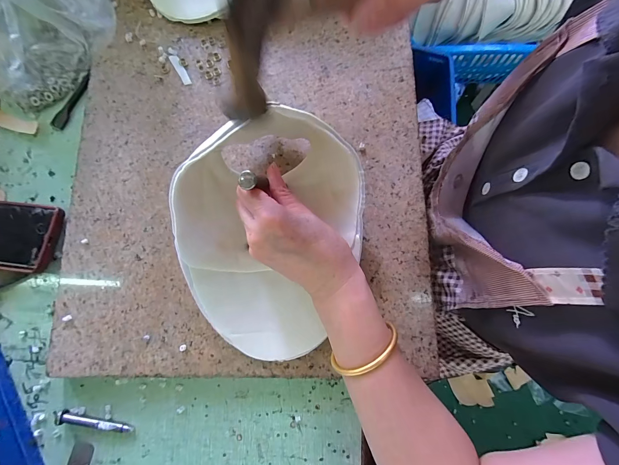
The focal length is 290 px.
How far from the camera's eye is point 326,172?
0.293 metres

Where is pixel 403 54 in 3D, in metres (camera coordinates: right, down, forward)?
(0.107, -0.203, 0.332)

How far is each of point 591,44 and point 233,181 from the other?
29.3 centimetres

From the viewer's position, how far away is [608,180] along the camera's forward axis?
0.141m

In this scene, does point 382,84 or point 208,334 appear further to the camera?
point 382,84

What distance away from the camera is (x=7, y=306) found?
1.070 feet

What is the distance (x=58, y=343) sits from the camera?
0.296 metres

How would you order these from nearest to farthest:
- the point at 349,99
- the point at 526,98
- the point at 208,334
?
the point at 526,98, the point at 208,334, the point at 349,99

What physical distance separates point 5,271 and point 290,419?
1.151 feet

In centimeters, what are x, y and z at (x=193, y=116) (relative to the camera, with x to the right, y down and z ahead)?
(-13.5, -13.5, 33.7)

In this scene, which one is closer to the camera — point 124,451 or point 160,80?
point 124,451

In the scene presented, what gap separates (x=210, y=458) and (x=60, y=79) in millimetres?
478

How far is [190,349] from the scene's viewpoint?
0.950 ft

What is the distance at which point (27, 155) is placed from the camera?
14.26 inches

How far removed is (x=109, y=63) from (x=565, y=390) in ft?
1.787

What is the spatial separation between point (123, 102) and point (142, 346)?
27.8 centimetres

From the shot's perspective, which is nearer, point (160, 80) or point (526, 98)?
point (526, 98)

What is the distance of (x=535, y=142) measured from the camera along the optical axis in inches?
8.04

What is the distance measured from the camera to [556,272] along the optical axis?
0.583 feet

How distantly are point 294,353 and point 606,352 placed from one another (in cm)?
21.8

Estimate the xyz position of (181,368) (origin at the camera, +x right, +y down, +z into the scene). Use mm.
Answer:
(-126, 134, 286)

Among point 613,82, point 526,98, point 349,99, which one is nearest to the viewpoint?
point 613,82

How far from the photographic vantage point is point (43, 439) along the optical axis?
298 millimetres
